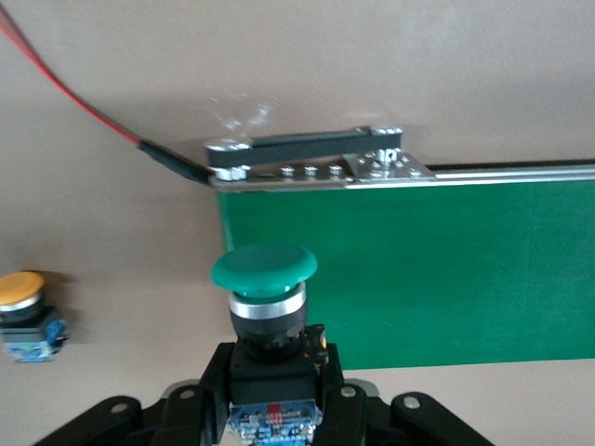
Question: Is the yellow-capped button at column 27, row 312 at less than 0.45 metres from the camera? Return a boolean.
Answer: True

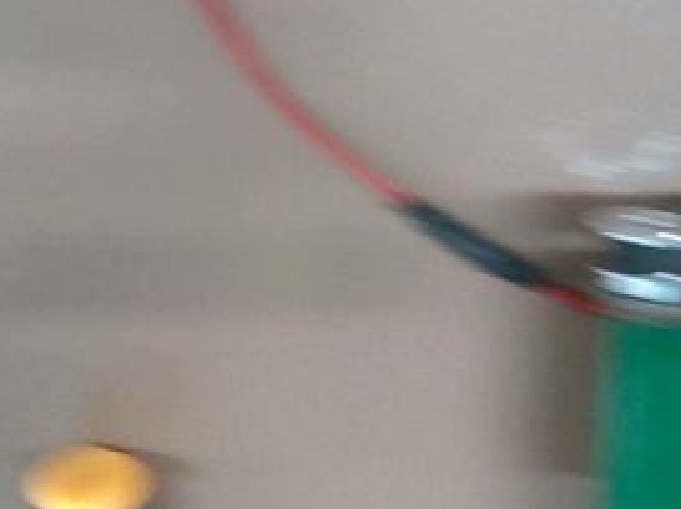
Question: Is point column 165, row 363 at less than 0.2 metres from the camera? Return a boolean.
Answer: False

